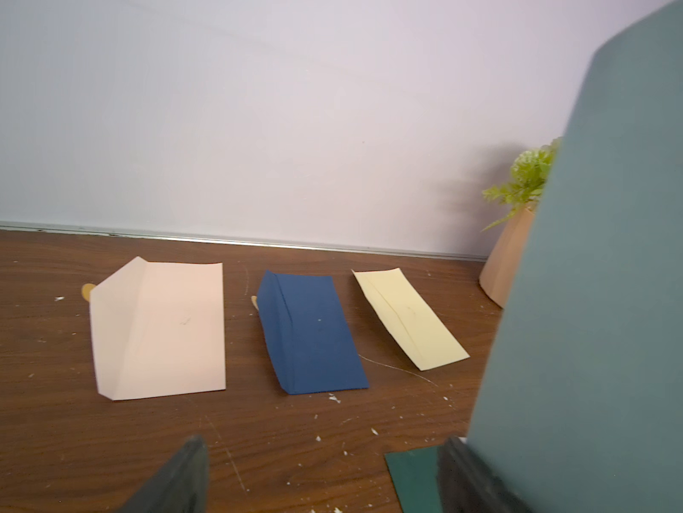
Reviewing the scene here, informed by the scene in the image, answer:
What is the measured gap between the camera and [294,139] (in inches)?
19.44

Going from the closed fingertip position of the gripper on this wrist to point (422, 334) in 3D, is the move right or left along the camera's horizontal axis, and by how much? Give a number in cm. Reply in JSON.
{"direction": "right", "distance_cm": 14.3}

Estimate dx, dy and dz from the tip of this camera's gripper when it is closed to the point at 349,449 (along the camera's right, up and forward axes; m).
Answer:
(0.015, -0.145, 0.220)

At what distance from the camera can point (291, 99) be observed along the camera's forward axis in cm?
46.0

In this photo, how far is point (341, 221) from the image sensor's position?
607mm

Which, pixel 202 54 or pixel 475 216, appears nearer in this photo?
pixel 202 54

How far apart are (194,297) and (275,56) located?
346 millimetres

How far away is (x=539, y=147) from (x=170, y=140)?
2.317ft

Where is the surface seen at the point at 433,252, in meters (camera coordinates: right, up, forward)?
(0.226, 0.006, 0.734)

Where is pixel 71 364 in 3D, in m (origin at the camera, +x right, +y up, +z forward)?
(-0.296, -0.109, 0.286)

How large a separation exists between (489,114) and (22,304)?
77.0 cm

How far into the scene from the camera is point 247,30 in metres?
0.40

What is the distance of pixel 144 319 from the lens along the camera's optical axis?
35.3 centimetres

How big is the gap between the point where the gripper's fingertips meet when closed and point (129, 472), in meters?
0.26

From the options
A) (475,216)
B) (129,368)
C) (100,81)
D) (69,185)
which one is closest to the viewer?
(129,368)

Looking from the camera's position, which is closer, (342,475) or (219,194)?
(342,475)

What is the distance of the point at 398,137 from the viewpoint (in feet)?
1.79

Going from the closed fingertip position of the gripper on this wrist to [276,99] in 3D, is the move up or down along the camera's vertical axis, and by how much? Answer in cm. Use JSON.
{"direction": "up", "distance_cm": 28.1}

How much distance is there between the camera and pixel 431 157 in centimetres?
58.8

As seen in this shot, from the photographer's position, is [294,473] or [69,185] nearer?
[294,473]

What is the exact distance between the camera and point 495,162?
0.64 meters

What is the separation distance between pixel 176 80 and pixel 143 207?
19.7 centimetres

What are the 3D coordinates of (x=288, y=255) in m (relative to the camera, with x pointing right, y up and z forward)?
(-0.105, 0.000, 0.558)

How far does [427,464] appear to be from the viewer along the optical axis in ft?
1.06

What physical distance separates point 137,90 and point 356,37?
318 mm

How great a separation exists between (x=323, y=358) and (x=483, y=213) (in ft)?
1.73

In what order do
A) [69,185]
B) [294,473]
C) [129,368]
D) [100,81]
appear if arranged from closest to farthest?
[294,473], [129,368], [100,81], [69,185]
